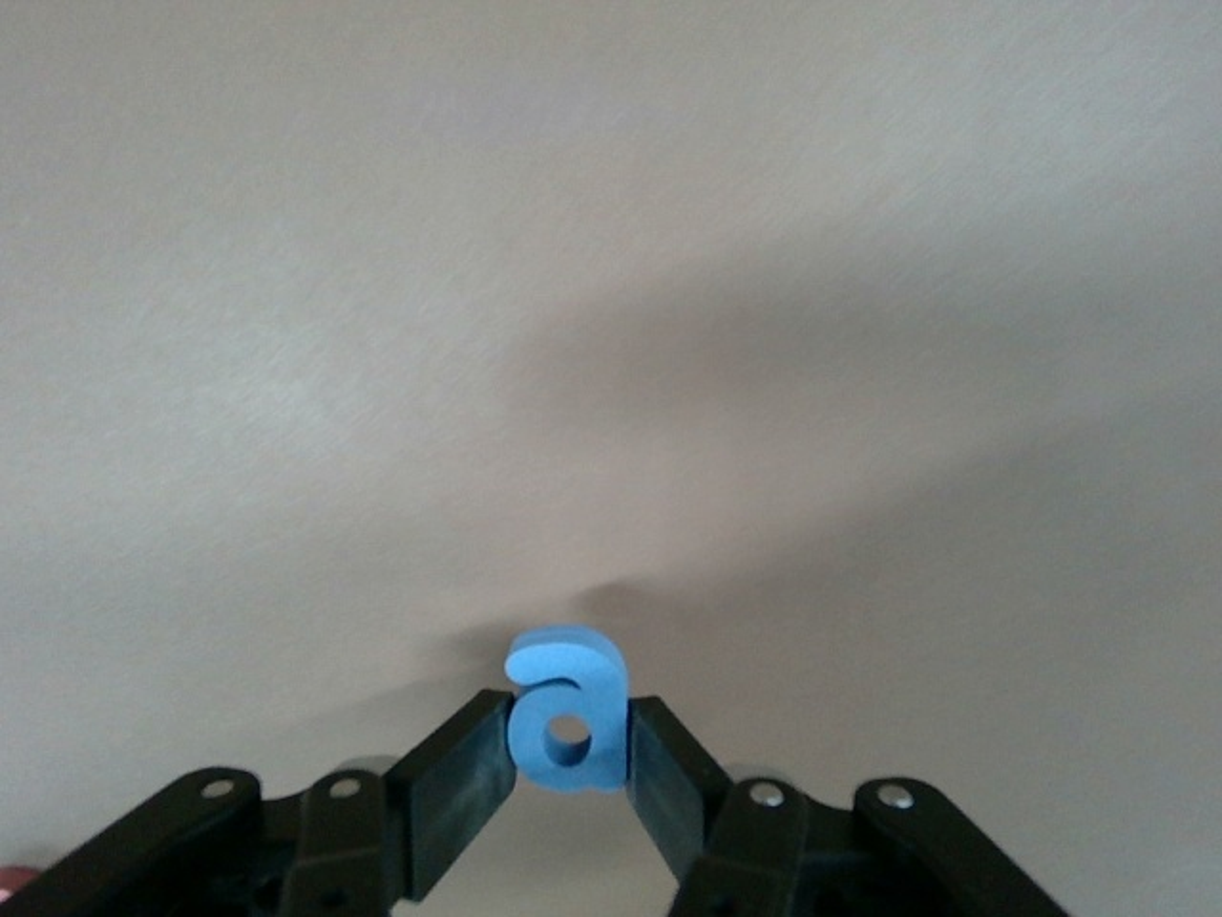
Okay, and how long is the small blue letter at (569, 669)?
roughly 1.3in

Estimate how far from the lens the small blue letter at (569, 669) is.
roughly 5.6in

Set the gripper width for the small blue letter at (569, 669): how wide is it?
roughly 0.9in

